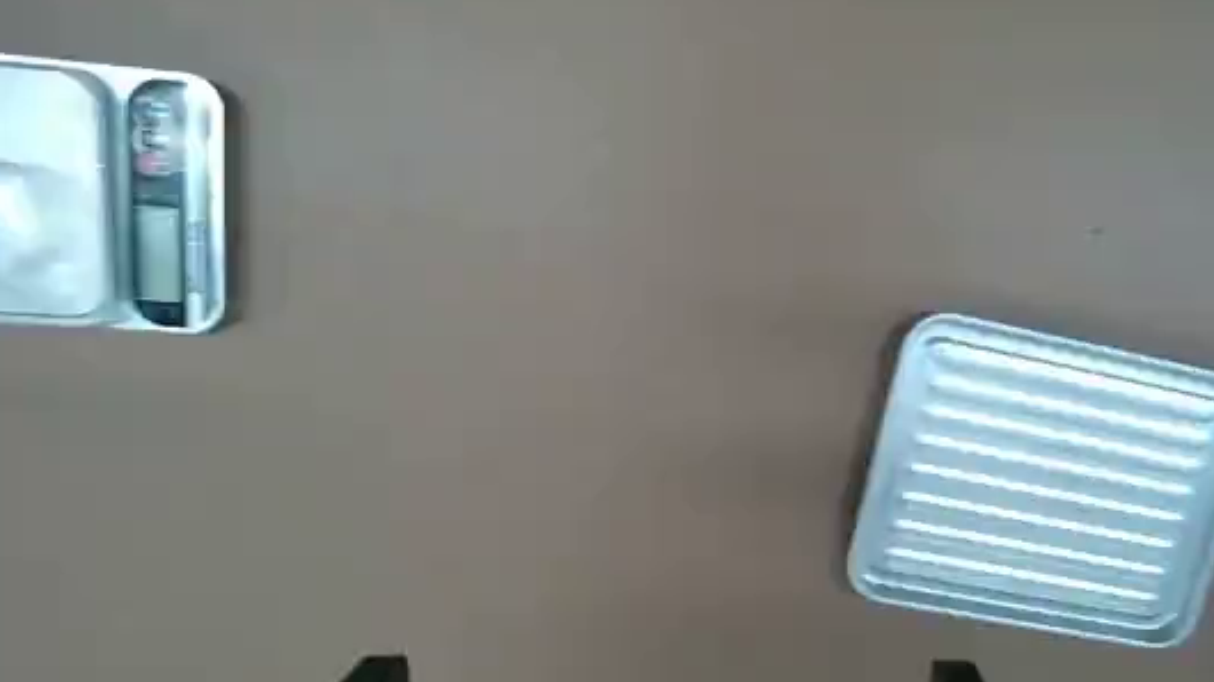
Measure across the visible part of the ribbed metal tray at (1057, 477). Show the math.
Real size ≈ 19.9 cm
Edge pixels: (1025, 624), (1088, 343)
Size in the image = √((1088 - 1025)² + (624 - 343)²) = 288 px
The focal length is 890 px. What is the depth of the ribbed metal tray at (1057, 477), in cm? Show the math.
Distance from the camera = focal length · real size / size in the image = 890 · 19.9 / 288 = 61.5 cm
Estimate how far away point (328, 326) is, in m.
0.55
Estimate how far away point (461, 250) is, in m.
0.54
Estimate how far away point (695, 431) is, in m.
0.58
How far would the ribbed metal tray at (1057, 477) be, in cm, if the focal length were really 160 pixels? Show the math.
Distance from the camera = focal length · real size / size in the image = 160 · 19.9 / 288 = 11.1 cm
